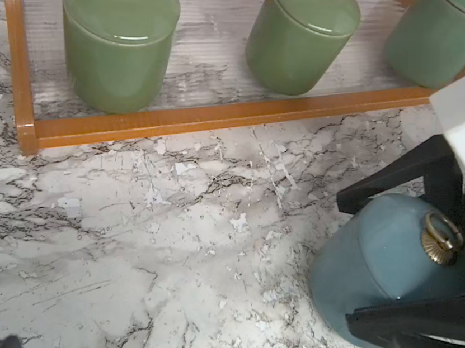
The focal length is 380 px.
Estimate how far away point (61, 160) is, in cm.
27.6
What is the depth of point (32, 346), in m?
0.215
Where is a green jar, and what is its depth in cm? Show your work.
Position in the image: (120, 3)
Endpoints: (64, 37), (174, 32)
Apparent size = sqrt((174 - 64)**2 + (37 - 32)**2) = 110 px
Actual size ~ 6.9 cm
Depth = focal length * actual size / apparent size = 380 * 6.9 / 110 = 23.8 cm
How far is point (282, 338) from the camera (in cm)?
25.3
